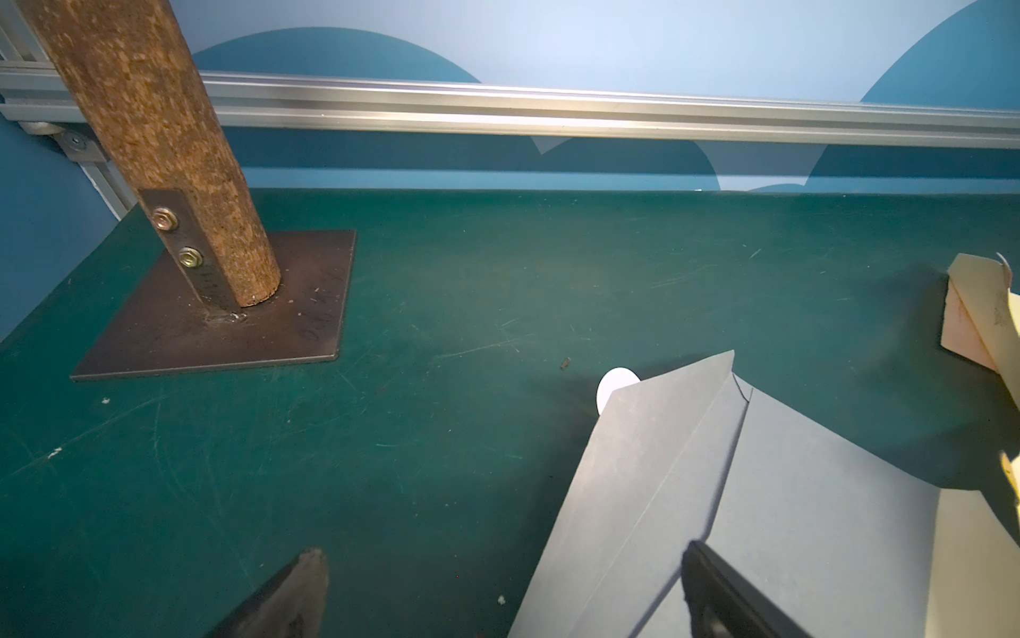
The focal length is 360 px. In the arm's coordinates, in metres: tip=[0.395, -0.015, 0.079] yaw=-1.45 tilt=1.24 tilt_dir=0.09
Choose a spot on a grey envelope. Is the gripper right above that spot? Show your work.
Grey envelope: pixel (773, 497)
Spot straight below the gripper: (492, 606)
Error right in the image ≈ 0.142 m
Error up in the image ≈ 0.043 m
Image right, in the arm's axes = (cos(yaw), sin(yaw)) = (cos(-1.45), sin(-1.45)) = (0.121, -0.993)
Image up, in the arm's axes = (-sin(yaw), cos(yaw)) = (0.993, 0.121)
Move = error right × image right + error up × image up = 0.142 × (0.121, -0.993) + 0.043 × (0.993, 0.121) = (0.060, -0.136) m
New position = tip + move = (0.395, -0.015) + (0.060, -0.136) = (0.455, -0.151) m
Length of the move = √(0.060² + (-0.136)²) = 0.149 m
Lined up (within 0.02 m)? 0.149 ≥ 0.02, so no
